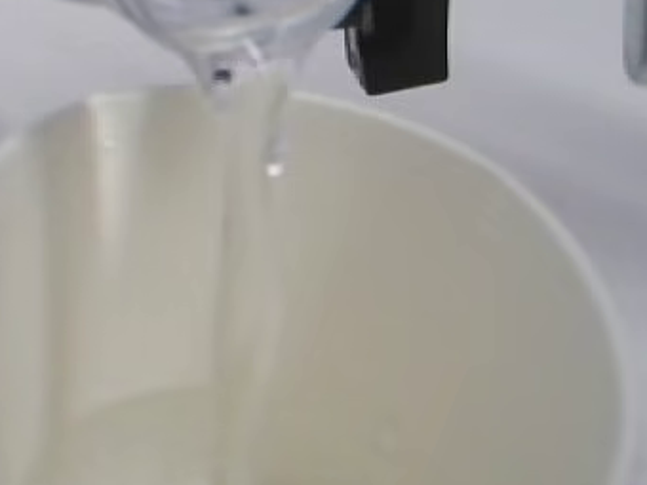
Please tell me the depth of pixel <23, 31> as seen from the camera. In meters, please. 0.374 m
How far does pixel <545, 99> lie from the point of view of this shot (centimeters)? 41.3 cm
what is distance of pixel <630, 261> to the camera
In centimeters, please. 31.4 cm
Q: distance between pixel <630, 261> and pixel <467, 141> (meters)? 0.079 m
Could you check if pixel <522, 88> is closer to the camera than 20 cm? No
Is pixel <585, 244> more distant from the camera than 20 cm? Yes
